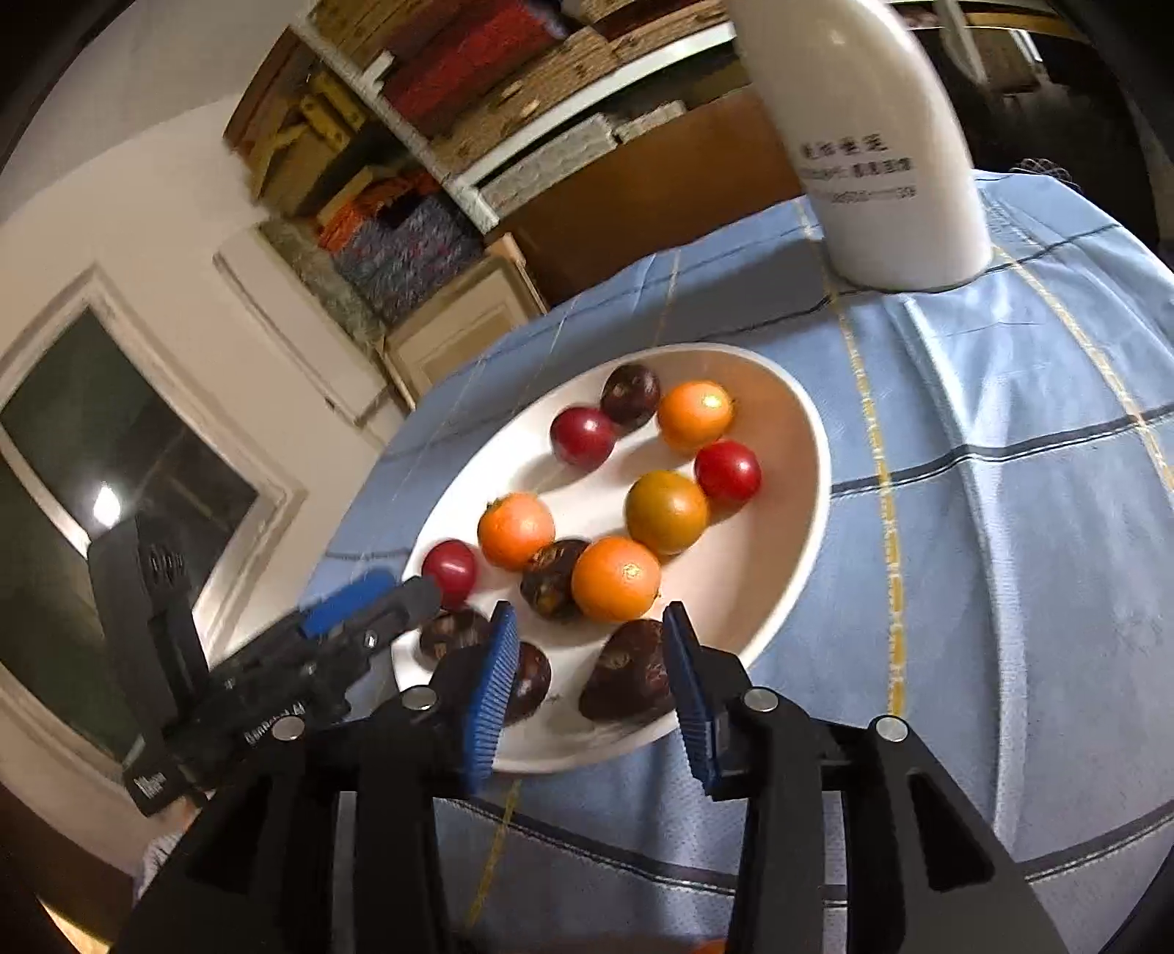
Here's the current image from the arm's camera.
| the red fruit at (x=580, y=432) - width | 4.0 centimetres |
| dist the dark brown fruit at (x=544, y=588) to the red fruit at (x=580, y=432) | 10.4 centimetres |
